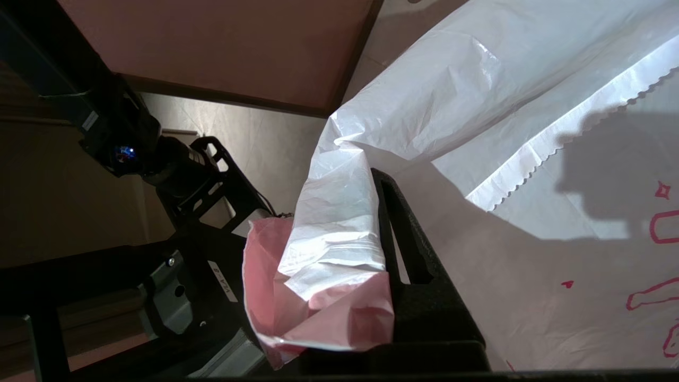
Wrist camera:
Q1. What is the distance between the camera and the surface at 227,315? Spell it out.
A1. Ten inches.

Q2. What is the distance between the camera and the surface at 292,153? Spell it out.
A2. Forty-four inches.

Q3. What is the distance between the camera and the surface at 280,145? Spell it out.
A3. Forty-five inches.

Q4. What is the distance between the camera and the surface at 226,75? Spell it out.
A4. Twenty-nine inches.

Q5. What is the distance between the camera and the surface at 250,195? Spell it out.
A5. Twenty-two inches.

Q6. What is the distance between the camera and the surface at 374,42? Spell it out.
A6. Thirty-five inches.

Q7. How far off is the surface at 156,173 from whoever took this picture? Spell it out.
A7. Twenty-one inches.

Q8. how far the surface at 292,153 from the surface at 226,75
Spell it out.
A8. Sixteen inches.

